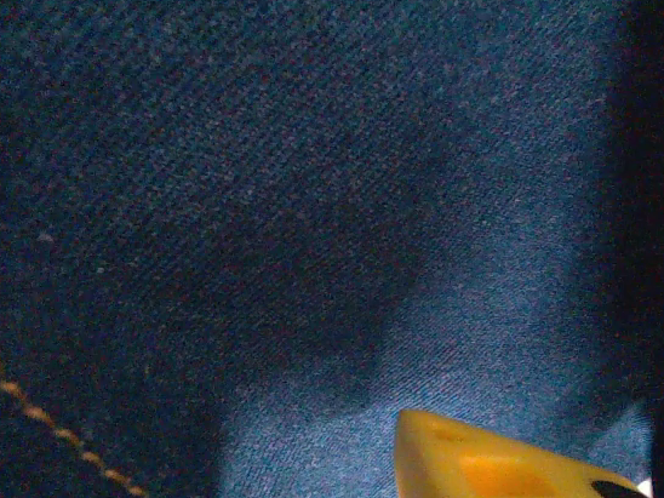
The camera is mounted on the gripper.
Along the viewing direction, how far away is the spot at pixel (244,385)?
86 millimeters, roughly.
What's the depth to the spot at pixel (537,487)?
The camera is 69 millimeters from the spot at pixel (537,487).
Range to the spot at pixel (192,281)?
Close to 75 millimeters.
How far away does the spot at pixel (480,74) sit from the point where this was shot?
The depth is 85 millimeters.
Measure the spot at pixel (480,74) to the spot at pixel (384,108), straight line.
About 20 millimeters apart.
